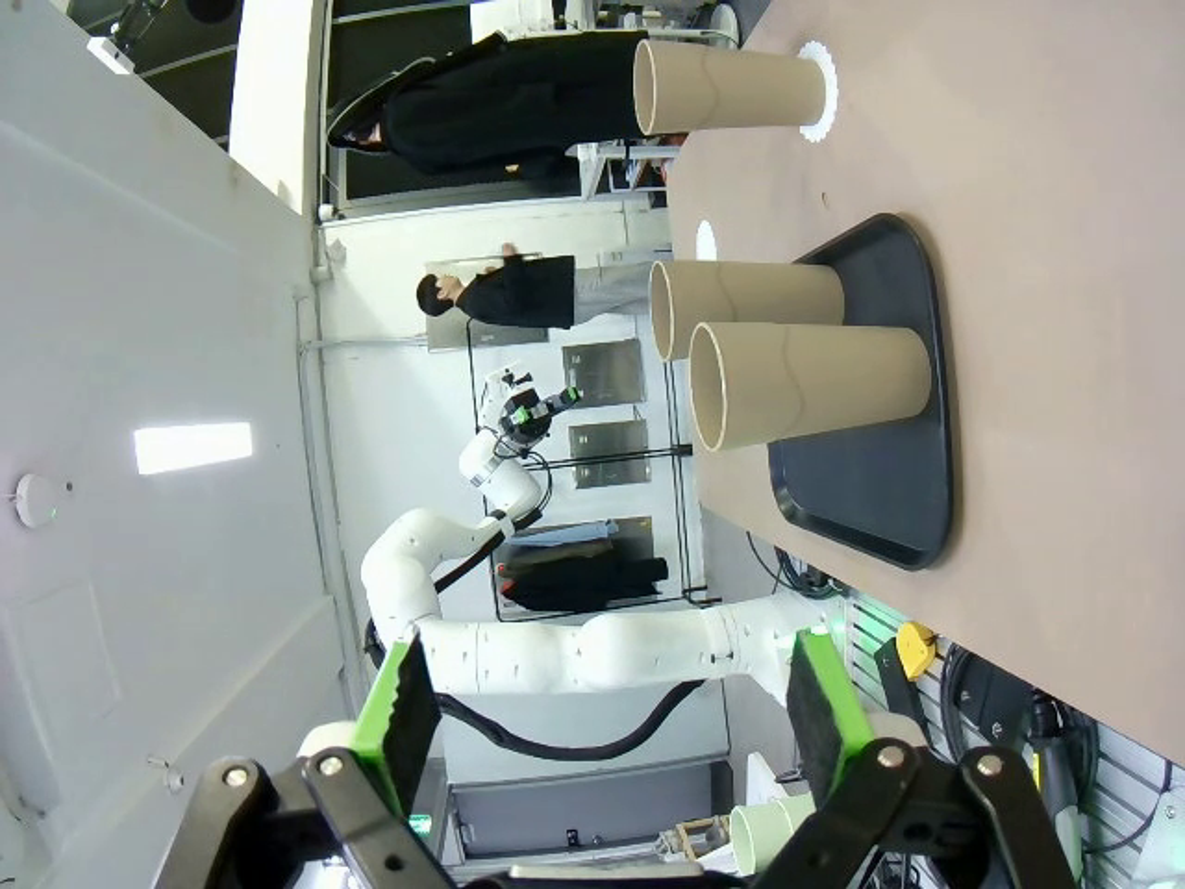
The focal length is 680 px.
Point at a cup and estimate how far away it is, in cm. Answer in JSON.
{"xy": [689, 291], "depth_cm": 52.3}
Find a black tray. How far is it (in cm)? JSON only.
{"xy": [871, 489], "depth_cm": 53.5}
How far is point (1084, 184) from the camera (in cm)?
25.5
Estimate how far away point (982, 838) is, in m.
0.084
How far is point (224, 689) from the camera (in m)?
2.723
